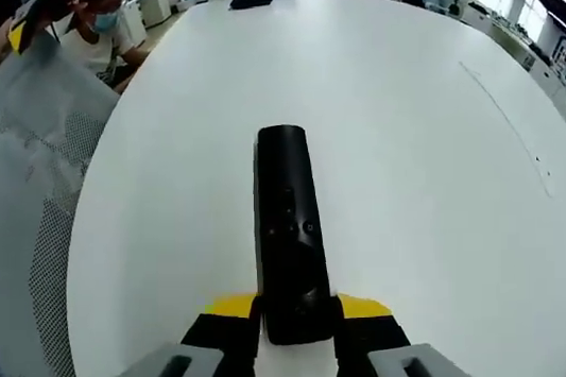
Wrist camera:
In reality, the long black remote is 3.6 cm wide.
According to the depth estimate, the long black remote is 11.8 cm from the camera.
